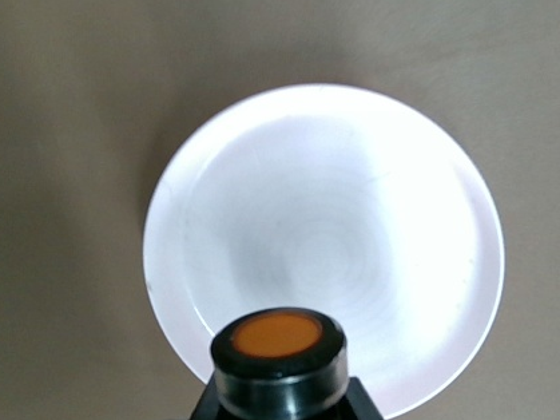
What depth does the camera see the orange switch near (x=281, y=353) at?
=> Close to 12.9 cm.
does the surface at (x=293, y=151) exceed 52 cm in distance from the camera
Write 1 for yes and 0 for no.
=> 0
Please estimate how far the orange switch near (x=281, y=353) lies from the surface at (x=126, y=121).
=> About 19.1 cm.
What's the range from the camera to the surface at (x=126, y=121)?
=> About 28.1 cm.
